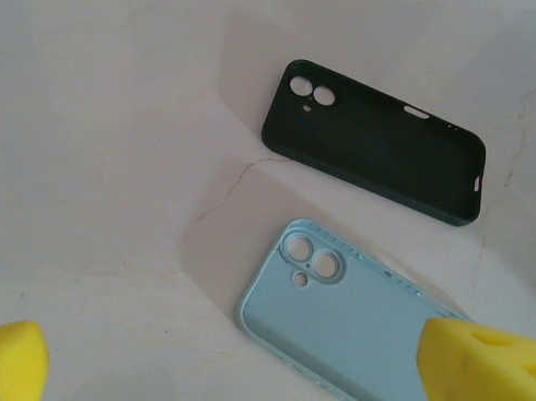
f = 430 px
If you faced the camera, which of your ears, left or right, would be nearer to the black case located at [372, 139]?
left

After a quarter turn to the right, which edge would the black case located at [372, 139] be closer to, the top or bottom?
bottom

